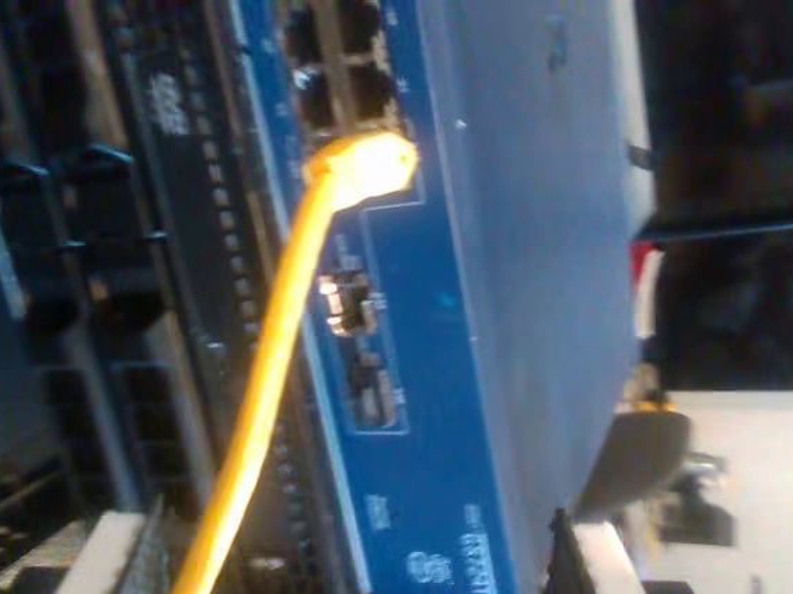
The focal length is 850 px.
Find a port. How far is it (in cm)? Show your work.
Pixel: (371, 395)
Edge pixels: (362, 352), (377, 427)
Span in the image = √((377 - 362)² + (427 - 352)²) = 76 px
True span ≈ 2.1 cm
Depth = focal length · true span / span in the image = 850 · 2.1 / 76 = 23.5 cm
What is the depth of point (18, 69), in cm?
21.2
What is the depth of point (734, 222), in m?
0.829
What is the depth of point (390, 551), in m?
0.233
